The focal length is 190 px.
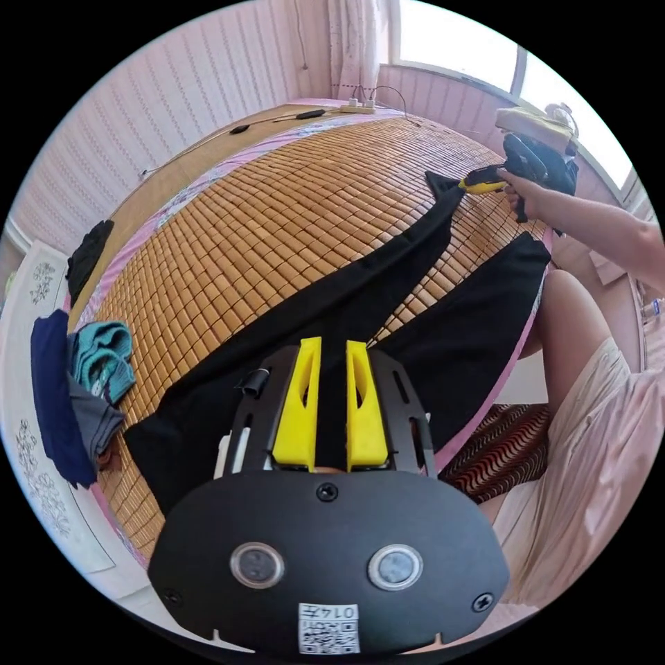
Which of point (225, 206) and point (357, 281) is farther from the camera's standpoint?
point (225, 206)

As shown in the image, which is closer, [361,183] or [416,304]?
[416,304]

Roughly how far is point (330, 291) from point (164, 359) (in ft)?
1.478

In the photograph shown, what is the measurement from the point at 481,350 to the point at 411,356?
0.164m

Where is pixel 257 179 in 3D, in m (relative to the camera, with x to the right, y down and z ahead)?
(-0.299, -0.614, 0.559)

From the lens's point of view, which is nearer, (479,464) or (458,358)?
(458,358)

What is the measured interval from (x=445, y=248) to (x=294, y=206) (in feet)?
1.456

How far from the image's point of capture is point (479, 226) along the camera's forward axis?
44.5 centimetres

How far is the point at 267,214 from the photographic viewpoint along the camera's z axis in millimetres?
493

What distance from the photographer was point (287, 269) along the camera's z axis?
43.2 cm

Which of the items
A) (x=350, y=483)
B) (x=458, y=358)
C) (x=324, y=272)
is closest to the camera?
(x=350, y=483)

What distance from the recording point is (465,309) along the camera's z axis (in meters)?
0.365

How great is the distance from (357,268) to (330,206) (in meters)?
0.246

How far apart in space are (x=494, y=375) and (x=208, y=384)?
0.603 m

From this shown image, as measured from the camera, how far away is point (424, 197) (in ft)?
1.586

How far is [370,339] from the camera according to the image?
1.206 feet

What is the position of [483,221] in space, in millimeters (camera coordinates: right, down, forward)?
(480, -384, 452)

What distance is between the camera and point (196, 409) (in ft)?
1.059

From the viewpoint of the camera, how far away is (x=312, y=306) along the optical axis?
384 millimetres

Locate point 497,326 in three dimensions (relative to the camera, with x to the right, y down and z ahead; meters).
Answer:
(0.365, -0.029, 0.350)

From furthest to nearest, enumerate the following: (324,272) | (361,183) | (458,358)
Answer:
(361,183) → (324,272) → (458,358)

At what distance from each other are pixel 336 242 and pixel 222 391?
0.425 meters

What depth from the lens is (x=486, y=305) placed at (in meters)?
0.365
